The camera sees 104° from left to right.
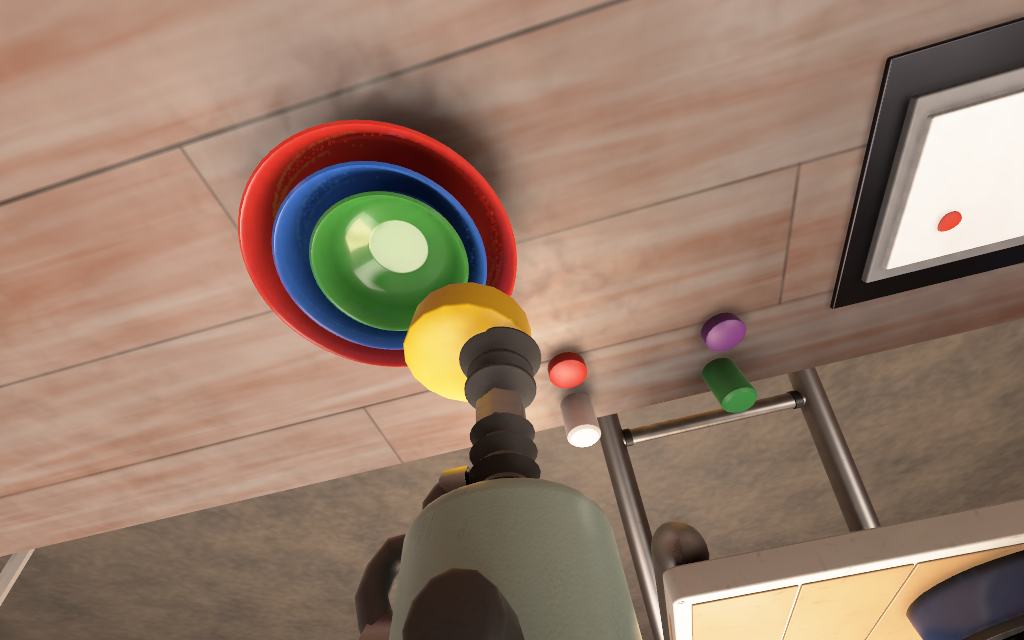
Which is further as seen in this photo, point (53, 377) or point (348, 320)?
point (53, 377)

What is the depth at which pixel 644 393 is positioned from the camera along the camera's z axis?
1.516 ft

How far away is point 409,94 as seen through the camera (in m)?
0.28

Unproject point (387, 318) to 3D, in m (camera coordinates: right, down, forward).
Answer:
(-0.099, -0.001, 0.321)

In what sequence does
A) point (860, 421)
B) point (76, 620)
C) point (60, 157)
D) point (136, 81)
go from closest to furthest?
point (136, 81) → point (60, 157) → point (860, 421) → point (76, 620)

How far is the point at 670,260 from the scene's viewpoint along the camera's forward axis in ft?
1.20

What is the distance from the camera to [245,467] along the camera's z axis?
48.7 centimetres

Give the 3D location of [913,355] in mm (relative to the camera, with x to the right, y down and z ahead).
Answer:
(1552, 137, 1568)

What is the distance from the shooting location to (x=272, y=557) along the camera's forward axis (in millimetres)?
2086

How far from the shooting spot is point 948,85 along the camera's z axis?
0.29 meters

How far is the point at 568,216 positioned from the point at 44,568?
3.16 m

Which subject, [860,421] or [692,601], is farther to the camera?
[860,421]

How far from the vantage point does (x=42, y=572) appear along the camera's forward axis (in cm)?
201.7

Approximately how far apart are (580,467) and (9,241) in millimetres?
1819

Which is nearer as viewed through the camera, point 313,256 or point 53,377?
point 313,256

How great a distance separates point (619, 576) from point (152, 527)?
2621 mm

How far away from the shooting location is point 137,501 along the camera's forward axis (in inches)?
20.07

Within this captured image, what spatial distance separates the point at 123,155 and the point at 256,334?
164 millimetres

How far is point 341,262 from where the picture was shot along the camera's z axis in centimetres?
31.0

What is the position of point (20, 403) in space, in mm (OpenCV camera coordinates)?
(-494, 84, 408)

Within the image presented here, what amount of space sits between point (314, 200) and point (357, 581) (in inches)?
104.47

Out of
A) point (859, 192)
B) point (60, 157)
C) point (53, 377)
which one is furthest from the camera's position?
point (53, 377)

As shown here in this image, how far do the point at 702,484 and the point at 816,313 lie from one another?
1865 mm
